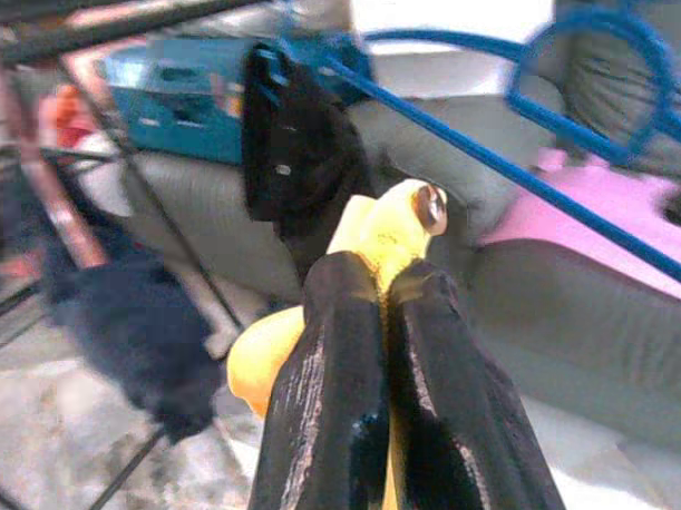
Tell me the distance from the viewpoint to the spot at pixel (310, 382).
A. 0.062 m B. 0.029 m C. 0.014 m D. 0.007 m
A.
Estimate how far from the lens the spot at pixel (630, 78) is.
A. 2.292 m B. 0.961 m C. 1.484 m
B.
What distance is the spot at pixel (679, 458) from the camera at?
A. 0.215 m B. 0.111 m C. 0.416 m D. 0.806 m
D.
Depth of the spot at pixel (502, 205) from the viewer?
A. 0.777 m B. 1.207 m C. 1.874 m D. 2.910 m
A.
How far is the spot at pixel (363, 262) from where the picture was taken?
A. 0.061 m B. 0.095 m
B.
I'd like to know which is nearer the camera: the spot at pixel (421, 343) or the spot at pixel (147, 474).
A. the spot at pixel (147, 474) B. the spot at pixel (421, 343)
B.
